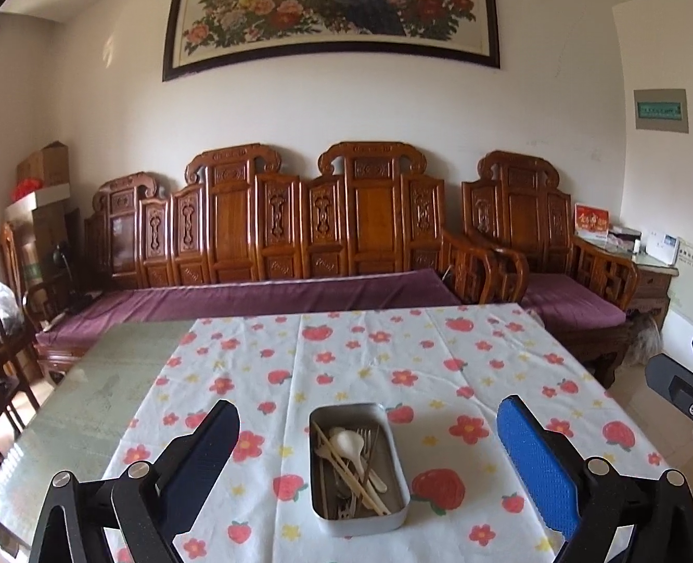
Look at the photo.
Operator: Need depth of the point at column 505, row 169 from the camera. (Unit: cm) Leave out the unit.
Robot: 146.4
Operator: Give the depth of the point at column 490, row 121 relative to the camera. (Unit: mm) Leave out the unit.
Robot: 1423
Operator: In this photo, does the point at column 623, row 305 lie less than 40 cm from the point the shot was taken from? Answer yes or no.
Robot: no
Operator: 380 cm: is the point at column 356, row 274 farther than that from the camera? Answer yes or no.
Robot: no
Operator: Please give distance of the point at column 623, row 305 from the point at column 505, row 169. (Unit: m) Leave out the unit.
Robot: 0.913
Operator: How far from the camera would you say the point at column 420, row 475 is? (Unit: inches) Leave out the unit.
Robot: 15.8
